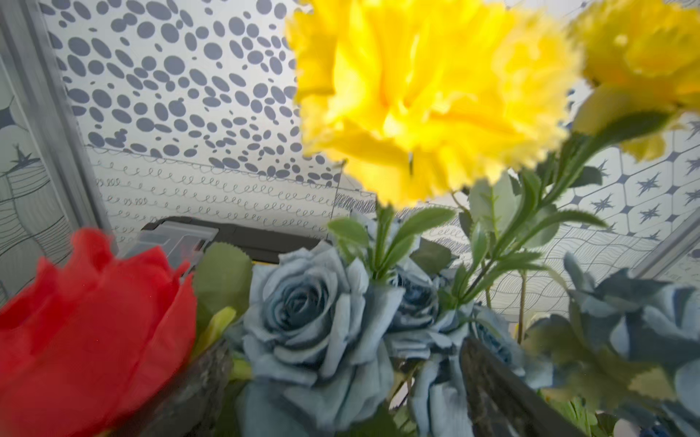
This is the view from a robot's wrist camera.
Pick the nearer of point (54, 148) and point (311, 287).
Point (311, 287)
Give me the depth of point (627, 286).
4.7 inches
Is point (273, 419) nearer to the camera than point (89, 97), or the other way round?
Point (273, 419)
